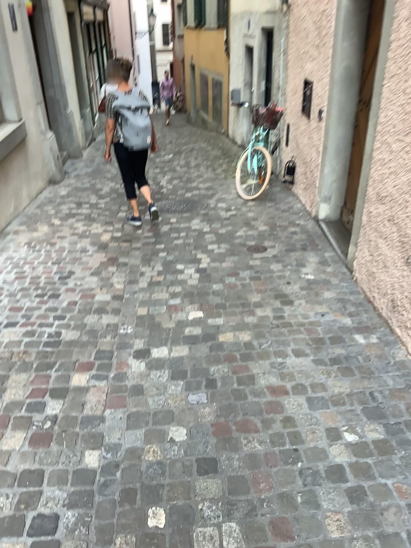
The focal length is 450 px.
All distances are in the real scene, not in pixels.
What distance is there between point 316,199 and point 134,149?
1880 mm

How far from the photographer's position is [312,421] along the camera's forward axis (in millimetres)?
2094

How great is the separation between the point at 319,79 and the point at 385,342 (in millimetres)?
2477

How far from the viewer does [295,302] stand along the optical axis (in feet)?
10.8

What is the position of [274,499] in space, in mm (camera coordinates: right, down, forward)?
(263, 876, 1725)

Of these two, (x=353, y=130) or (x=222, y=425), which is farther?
(x=353, y=130)

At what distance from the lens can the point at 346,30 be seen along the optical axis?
3.59 m

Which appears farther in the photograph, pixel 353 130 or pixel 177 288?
pixel 353 130

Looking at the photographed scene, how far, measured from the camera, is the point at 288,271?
149 inches

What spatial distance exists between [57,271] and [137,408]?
2.05 metres

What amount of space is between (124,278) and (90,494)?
219cm

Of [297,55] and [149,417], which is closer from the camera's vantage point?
[149,417]

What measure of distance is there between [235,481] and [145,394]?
739 millimetres

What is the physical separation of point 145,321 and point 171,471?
1363mm

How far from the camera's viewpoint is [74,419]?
2.18m

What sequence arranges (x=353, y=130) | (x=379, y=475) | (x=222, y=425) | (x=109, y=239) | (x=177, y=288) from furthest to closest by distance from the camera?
(x=109, y=239), (x=353, y=130), (x=177, y=288), (x=222, y=425), (x=379, y=475)

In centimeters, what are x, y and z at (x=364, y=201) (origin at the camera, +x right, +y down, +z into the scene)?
(101, -42, 287)

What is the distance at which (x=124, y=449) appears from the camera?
2.00 metres

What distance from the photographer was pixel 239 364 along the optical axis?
259cm

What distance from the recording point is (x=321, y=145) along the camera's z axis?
4137 mm

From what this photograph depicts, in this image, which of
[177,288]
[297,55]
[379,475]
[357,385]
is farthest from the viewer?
[297,55]

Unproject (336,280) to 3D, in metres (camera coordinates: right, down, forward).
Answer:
(1.04, 0.10, 3.58)

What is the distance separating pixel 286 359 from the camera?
2.59 m
